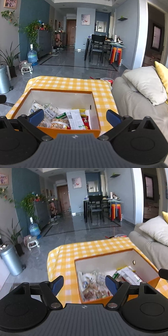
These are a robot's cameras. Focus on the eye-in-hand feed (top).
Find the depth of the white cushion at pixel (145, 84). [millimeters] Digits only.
652
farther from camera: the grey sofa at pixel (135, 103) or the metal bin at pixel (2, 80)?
metal bin
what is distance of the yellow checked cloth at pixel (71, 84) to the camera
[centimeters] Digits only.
72.7
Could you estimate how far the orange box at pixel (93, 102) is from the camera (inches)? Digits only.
15.3
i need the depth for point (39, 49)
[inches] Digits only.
99.9
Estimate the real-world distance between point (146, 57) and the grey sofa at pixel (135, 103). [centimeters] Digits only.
303.2
